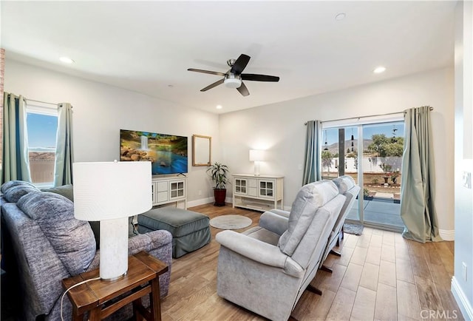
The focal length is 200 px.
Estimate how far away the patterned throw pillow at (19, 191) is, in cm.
185.6
